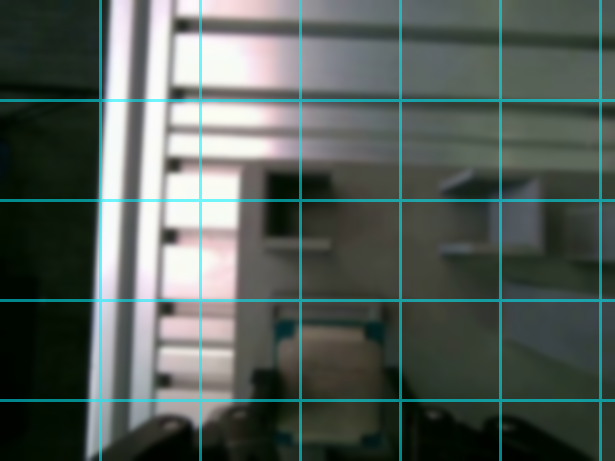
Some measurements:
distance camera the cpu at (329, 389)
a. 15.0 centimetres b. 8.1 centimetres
a. 15.0 centimetres
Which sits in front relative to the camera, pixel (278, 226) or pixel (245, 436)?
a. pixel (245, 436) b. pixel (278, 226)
a. pixel (245, 436)
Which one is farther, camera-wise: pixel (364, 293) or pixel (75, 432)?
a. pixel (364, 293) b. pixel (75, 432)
b. pixel (75, 432)
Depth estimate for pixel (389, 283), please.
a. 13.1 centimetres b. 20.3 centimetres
b. 20.3 centimetres
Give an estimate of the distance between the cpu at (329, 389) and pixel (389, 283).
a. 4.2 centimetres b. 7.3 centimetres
b. 7.3 centimetres
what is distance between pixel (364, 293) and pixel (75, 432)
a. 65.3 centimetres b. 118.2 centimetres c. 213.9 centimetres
b. 118.2 centimetres
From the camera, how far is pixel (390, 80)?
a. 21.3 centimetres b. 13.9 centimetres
a. 21.3 centimetres
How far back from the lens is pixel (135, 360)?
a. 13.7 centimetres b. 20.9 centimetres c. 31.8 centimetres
b. 20.9 centimetres
